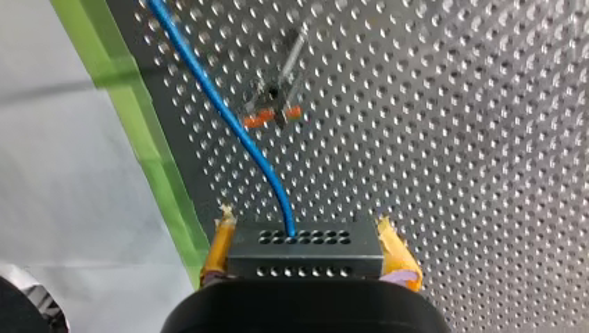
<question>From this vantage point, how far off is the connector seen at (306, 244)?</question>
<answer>115 millimeters.</answer>
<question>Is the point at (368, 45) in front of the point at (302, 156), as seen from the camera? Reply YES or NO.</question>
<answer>YES.</answer>
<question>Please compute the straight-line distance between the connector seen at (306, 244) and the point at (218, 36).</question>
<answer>292 millimeters.</answer>
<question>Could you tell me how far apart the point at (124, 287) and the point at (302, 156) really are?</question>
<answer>340 millimeters.</answer>
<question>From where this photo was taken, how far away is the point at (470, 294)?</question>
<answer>486 millimeters.</answer>
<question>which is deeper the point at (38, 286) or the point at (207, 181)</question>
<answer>The point at (38, 286).</answer>
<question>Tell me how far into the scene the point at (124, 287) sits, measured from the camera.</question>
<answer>578 millimeters.</answer>
